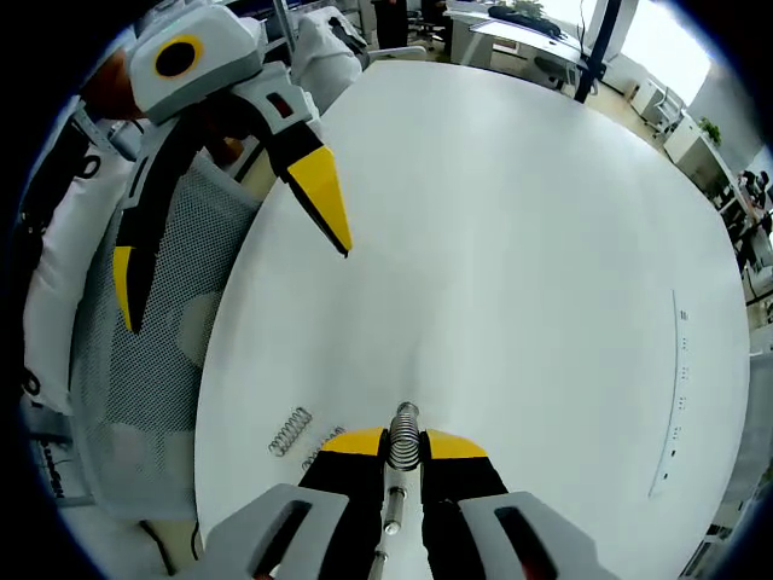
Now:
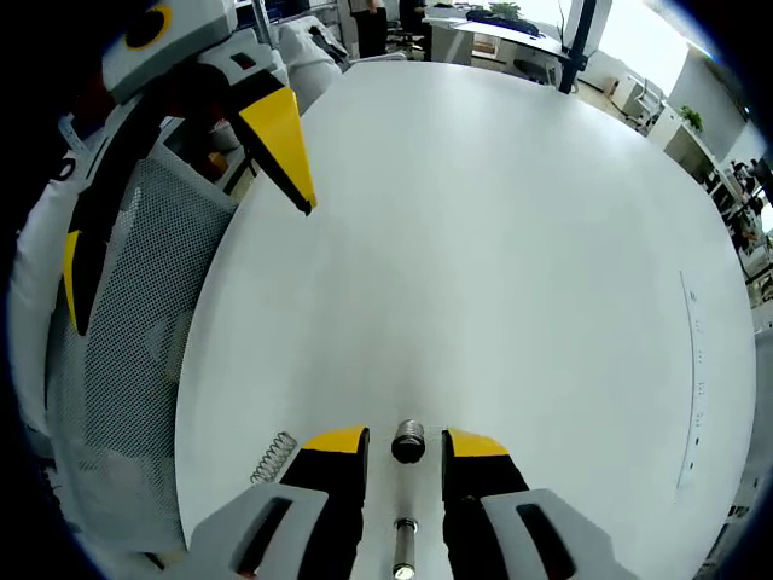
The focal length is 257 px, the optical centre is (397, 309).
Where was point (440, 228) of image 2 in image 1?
[447, 240]
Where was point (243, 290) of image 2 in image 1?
[268, 285]
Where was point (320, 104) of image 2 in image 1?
[341, 102]
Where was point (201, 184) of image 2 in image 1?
[226, 182]
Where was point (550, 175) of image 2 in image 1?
[556, 191]
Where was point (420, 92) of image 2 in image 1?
[439, 97]
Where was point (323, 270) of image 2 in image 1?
[341, 272]
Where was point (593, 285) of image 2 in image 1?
[584, 301]
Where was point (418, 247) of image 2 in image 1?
[426, 257]
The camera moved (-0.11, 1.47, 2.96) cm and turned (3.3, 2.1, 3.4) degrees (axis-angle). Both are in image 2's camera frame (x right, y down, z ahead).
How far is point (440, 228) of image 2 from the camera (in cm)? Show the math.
In image 1: (447, 240)
Lens distortion: small
With the camera's turn undone = (447, 240) rotated by (-3.3, -2.1, -3.4) degrees = (433, 254)
Disparity in y = 254 - 228 = 26 px
Pixels from centre = 254 - 309 = -55 px
Depth = (focal length × move down - pixels from centre × move ahead) / disparity = (257 × 1.47 - (-55) × 2.96) / 26 = (377.79 - (-162.8)) / 26 = 540.59 / 26 = 20.8 cm
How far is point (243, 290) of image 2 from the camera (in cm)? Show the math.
In image 1: (268, 285)
Lens distortion: too large to triangulate
Estimated depth ≈ 19.6 cm
